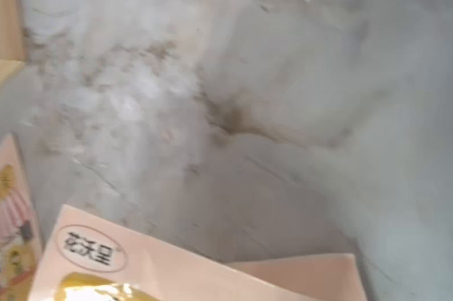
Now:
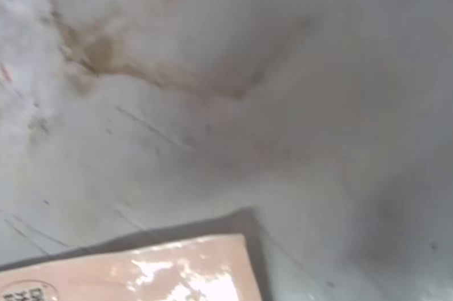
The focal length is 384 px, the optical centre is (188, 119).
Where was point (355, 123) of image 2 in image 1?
[424, 165]
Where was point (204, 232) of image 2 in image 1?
[310, 251]
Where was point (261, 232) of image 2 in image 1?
[357, 250]
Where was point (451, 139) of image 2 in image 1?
out of view
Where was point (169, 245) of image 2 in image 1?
[285, 258]
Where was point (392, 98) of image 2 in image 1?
[451, 146]
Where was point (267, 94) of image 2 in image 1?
[354, 145]
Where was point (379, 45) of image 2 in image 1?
[437, 107]
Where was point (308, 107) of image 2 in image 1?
[386, 153]
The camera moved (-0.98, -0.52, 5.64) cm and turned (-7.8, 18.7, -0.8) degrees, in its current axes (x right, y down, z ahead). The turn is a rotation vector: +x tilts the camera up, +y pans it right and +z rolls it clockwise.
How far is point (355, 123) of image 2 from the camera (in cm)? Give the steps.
In image 1: (424, 165)
Lens distortion: small
Without the rotation = (424, 165) rotated by (7.8, -18.7, 0.8) degrees = (274, 112)
Parallax in x = 274 - 355 = -81 px
Pixels from centre = 274 - 188 = 86 px
Depth = (focal length * move right - pixels from centre * move ahead) / parallax = (384 * (-0.98) - 86 * 5.64) / (-81) = (-376.32 - 485.04) / (-81) = -861.36 / (-81) = 10.6 cm
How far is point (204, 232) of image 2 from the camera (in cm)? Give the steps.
In image 1: (310, 251)
Lens distortion: small, but non-square pixels can throw off triangulation
Depth: about 12.6 cm
